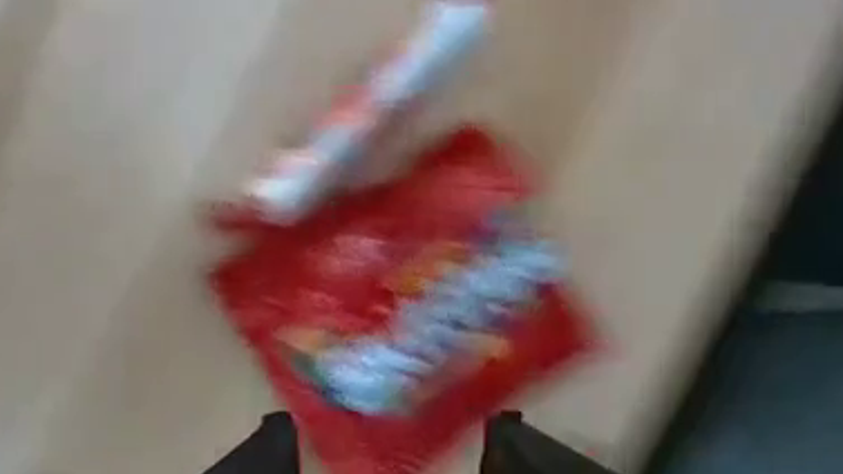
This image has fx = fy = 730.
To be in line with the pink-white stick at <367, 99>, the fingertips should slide 0.2 cm left.
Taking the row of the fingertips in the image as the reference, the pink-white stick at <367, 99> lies above it.
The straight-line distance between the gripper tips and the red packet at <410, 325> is 6.4 cm.
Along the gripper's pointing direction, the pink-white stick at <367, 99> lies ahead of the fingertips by 6.9 cm.
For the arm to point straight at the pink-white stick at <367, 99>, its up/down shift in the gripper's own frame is 4.7 cm up.
